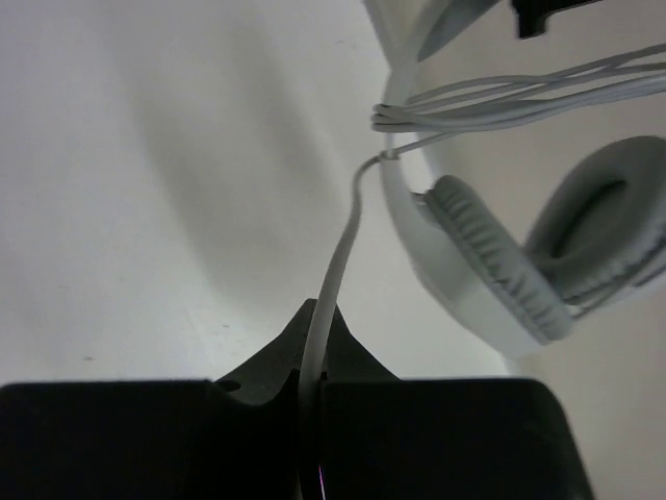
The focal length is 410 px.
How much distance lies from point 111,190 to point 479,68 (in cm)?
45.6

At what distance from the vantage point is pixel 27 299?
0.363 m

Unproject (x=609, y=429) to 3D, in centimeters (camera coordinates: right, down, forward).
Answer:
(39.9, 25.6, 59.1)

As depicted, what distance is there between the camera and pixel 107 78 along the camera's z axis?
1.345ft

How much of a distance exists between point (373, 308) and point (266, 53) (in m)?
0.346

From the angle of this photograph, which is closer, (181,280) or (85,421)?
(85,421)

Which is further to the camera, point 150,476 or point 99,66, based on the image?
point 99,66

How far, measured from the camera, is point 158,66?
1.428 feet

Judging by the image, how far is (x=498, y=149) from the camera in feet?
1.804

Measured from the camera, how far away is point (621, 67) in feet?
1.306

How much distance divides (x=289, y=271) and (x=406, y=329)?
189 mm

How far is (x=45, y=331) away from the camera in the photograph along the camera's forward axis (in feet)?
1.205

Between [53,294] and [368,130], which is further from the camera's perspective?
[368,130]

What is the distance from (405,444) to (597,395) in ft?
2.271

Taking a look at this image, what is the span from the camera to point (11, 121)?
0.369 meters

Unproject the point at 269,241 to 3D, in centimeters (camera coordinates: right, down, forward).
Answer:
(-7.7, -1.4, 48.0)

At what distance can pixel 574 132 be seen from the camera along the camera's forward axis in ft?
1.520
